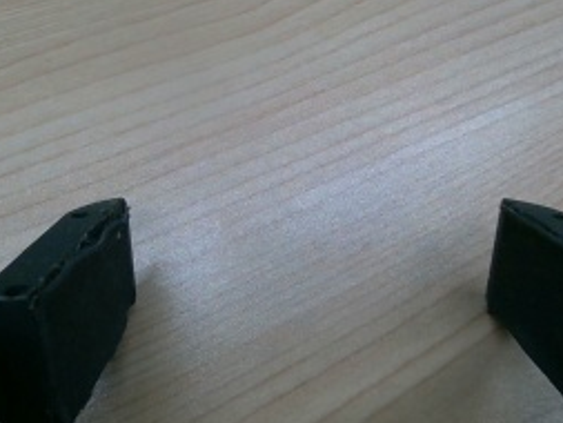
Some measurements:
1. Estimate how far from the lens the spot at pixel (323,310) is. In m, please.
About 0.105 m
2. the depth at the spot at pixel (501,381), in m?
About 0.100 m
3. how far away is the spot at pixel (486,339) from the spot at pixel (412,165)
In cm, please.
About 4.4 cm
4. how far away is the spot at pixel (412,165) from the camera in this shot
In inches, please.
About 4.8 in
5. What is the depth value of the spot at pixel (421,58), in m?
About 0.139 m
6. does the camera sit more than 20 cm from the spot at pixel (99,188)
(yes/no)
No
